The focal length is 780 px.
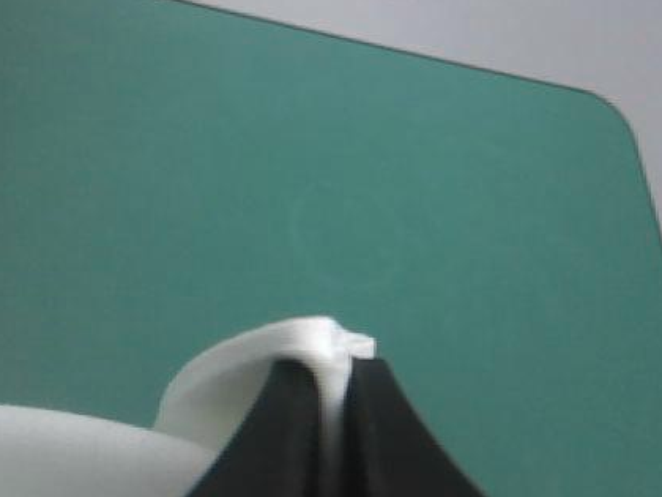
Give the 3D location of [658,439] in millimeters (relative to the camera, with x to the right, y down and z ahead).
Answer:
(174, 101, 428)

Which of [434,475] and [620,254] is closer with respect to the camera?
[434,475]

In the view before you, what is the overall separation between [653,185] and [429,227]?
0.188 m

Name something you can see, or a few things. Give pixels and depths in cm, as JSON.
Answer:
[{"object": "table", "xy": [610, 112], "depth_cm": 54.4}]

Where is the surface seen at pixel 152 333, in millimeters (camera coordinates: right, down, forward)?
(-79, 38, 346)

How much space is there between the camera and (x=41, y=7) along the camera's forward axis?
1.335ft

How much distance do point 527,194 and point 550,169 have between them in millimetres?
32

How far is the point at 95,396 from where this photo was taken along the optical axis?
32.5cm

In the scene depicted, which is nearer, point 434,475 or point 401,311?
point 434,475

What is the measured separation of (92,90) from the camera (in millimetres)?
394

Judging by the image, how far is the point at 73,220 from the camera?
0.357 m

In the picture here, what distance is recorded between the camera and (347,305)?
0.392 m

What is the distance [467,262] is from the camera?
434 mm

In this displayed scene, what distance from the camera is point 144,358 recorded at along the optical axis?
0.340 meters

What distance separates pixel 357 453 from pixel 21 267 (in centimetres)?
27.9

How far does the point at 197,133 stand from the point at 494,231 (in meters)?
0.178

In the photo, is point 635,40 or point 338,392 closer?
point 338,392

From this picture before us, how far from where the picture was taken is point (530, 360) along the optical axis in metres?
0.419
